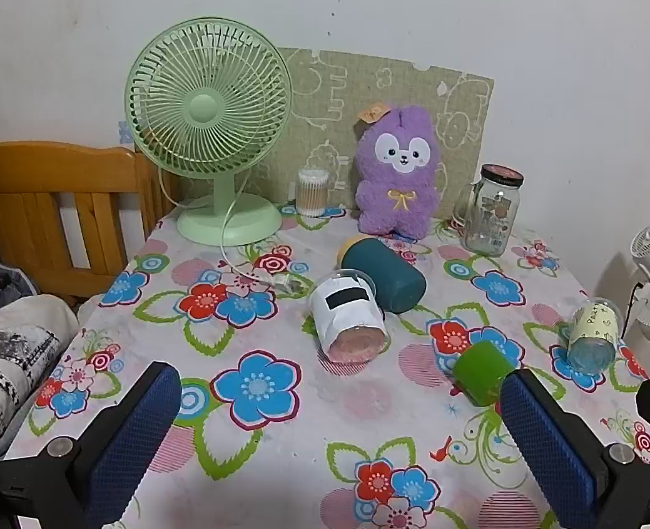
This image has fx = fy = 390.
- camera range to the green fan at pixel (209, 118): 42 cm
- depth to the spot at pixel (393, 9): 53 cm
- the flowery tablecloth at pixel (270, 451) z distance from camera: 29 cm
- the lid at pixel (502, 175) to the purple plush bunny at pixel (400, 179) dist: 16 cm
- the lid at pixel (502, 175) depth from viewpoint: 54 cm
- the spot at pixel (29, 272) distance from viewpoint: 74 cm
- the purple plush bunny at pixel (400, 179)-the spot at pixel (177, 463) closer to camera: the spot at pixel (177, 463)
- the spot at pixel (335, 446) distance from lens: 30 cm
